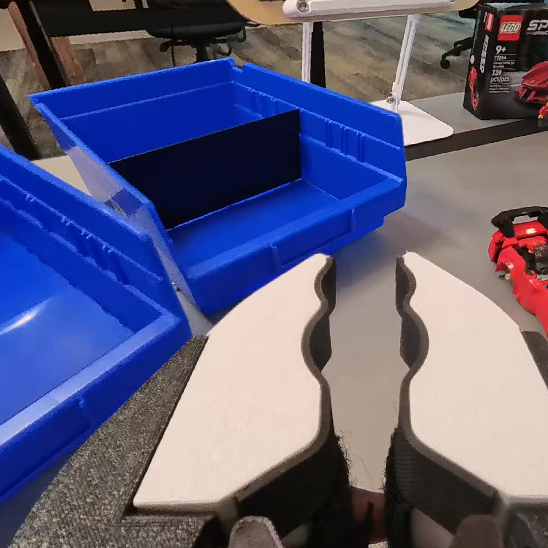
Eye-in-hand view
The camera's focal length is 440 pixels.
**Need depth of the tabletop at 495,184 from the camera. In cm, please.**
46.5

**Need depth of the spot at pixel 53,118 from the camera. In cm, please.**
41.6

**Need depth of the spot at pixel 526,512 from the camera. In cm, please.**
5.5

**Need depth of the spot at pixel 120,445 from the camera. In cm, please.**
7.8

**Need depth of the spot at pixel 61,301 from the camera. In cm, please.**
37.5

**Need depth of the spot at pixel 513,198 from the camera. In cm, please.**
43.7

